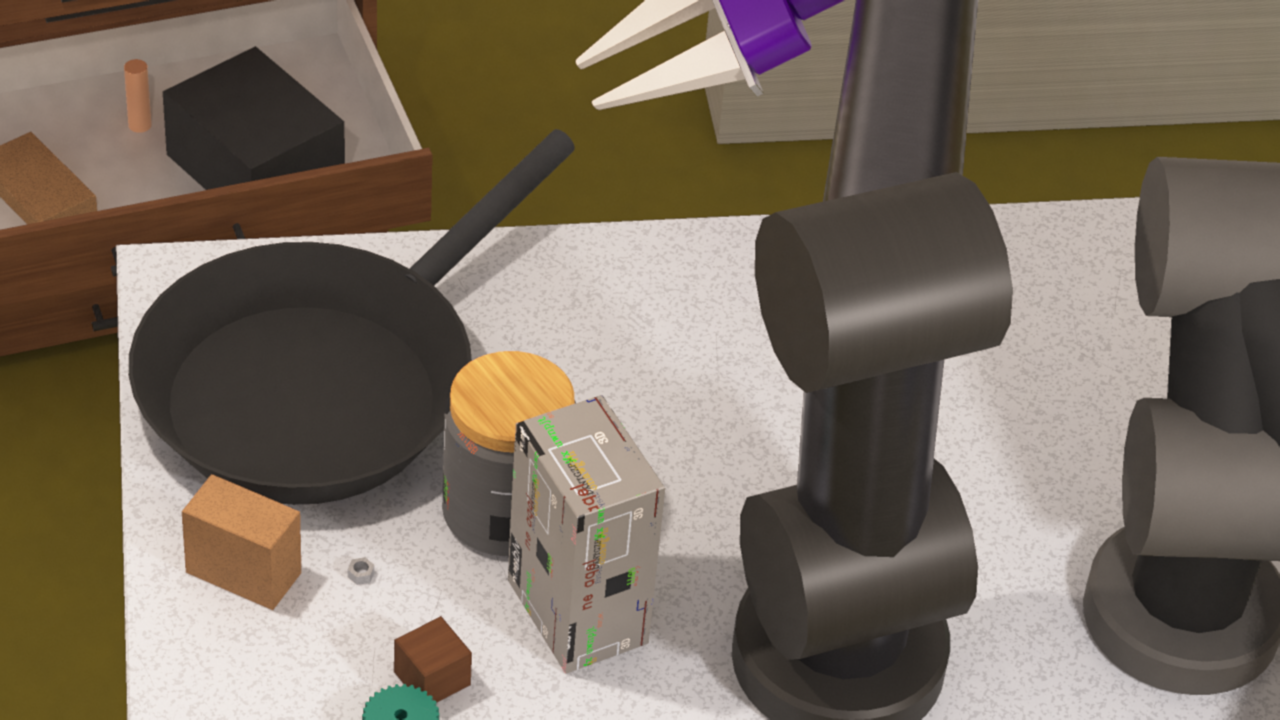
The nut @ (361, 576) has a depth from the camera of 2.00 m.
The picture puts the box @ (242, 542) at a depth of 1.95 m.
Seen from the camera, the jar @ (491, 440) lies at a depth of 1.95 m.
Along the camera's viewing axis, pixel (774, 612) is 1.90 m out.
